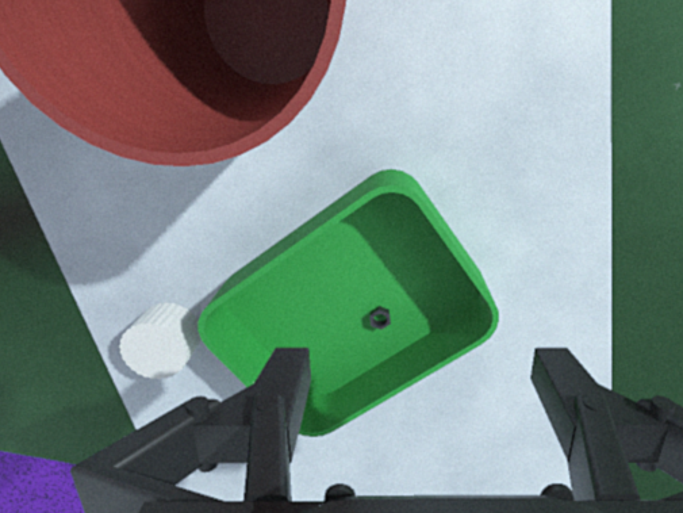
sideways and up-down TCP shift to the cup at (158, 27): Left by 84 millimeters, up by 87 millimeters.
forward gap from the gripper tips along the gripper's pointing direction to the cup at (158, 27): 62 millimeters.
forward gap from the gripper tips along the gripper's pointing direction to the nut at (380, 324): 92 millimeters.
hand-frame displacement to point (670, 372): Right by 142 millimeters, down by 78 millimeters, forward by 97 millimeters.
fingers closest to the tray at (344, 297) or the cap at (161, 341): The tray.
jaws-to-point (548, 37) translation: Right by 56 millimeters, up by 85 millimeters, forward by 101 millimeters.
